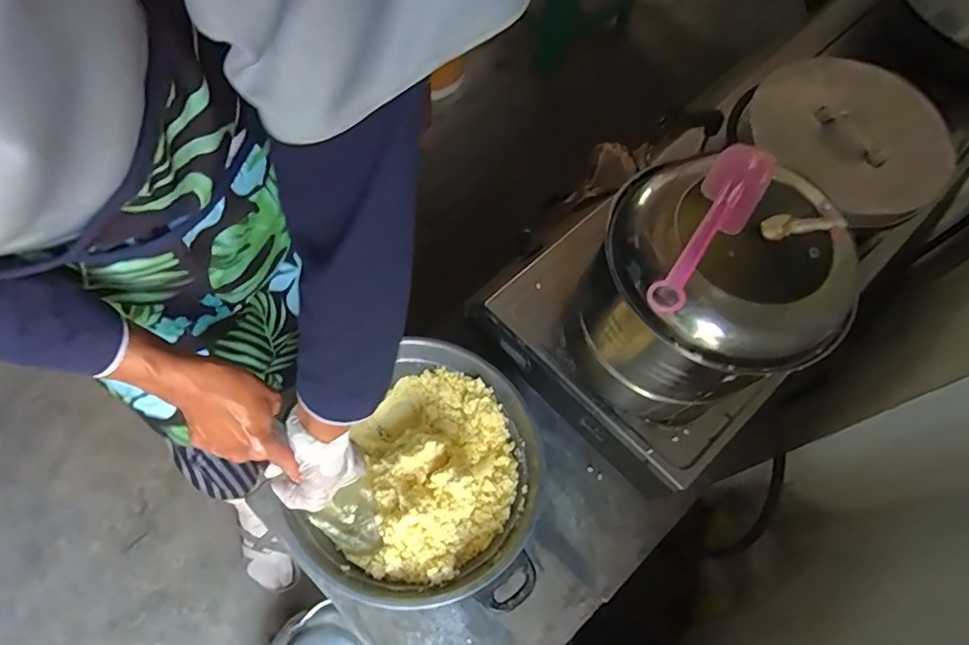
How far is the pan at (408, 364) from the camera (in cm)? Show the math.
Opposite edges: (507, 379), (351, 598)
Real size ≈ 33.1 cm
Apparent size = sqrt((507 - 351)^2 + (598 - 379)^2) = 269 px
Focal length ≈ 520 px
Depth = focal length * real size / apparent size = 520 * 33.1 / 269 = 64.0 cm
